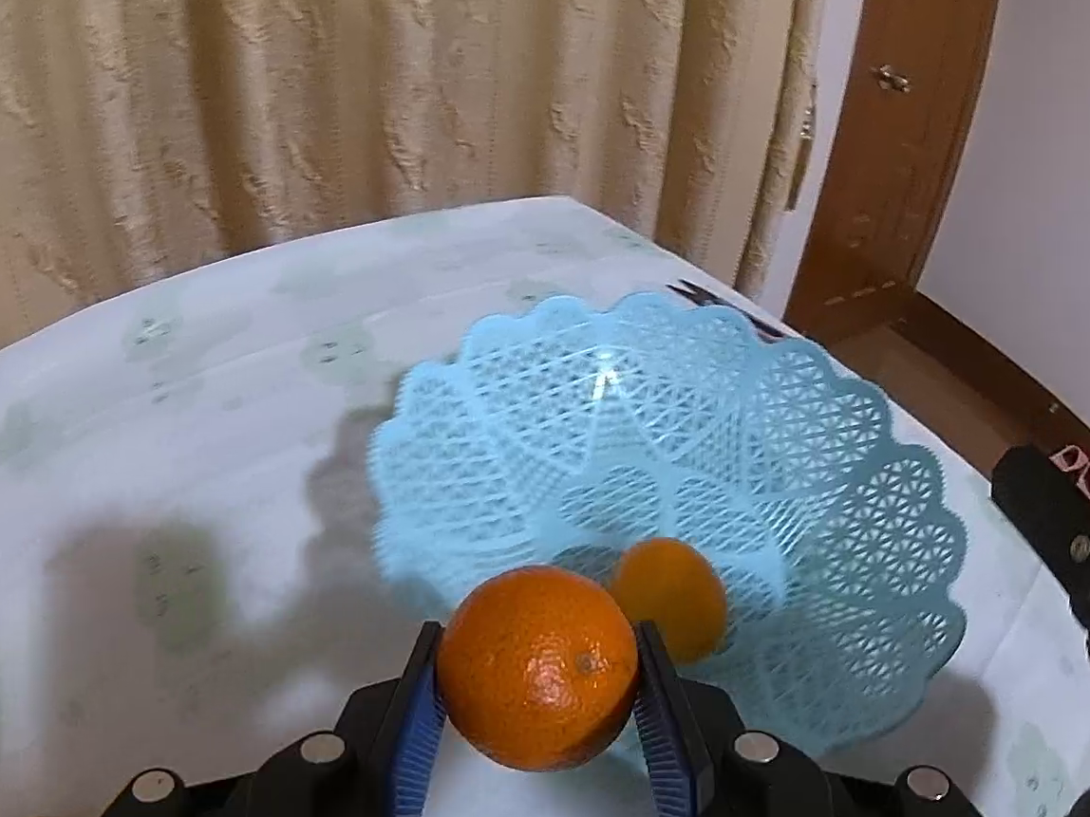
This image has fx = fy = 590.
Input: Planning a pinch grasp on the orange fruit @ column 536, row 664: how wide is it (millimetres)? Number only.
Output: 36
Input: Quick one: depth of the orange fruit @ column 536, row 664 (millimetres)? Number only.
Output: 95
